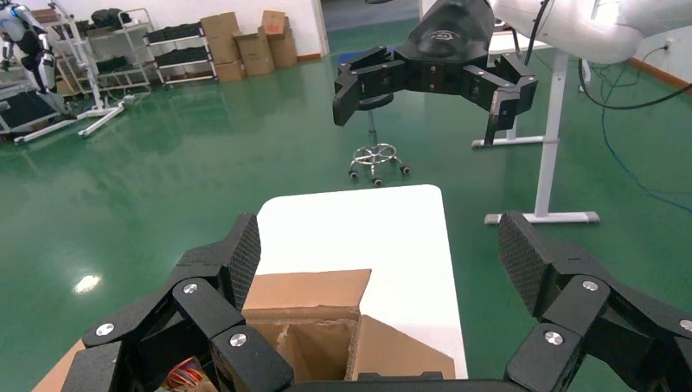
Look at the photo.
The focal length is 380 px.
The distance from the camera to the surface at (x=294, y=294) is 48.9 cm.
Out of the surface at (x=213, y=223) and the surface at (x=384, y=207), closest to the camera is the surface at (x=384, y=207).
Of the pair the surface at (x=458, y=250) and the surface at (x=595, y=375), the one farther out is the surface at (x=458, y=250).
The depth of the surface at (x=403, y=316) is 73.1 cm.
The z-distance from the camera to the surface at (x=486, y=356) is 126.5 cm.
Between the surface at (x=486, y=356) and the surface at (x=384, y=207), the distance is 68.5 cm.
